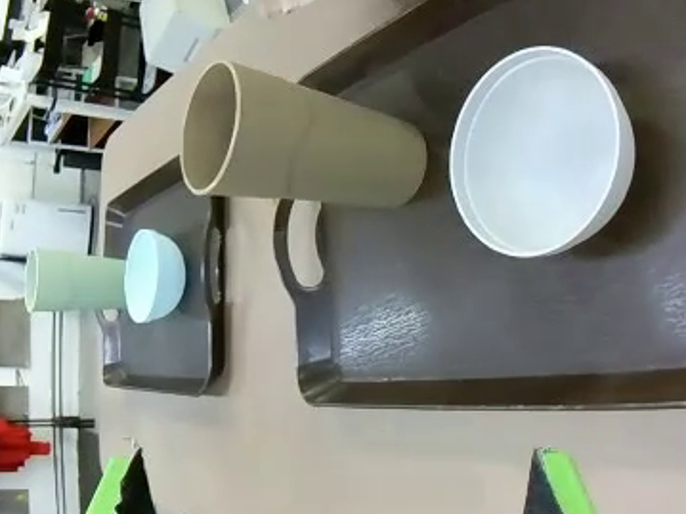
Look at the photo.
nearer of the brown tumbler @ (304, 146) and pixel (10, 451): the brown tumbler @ (304, 146)
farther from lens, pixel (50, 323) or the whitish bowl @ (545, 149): pixel (50, 323)
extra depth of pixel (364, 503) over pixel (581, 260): 0.15 meters
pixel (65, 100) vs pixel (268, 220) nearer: pixel (268, 220)
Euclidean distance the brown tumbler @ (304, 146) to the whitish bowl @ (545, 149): 0.15 meters
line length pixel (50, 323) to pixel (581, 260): 4.27 meters
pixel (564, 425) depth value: 0.40 meters
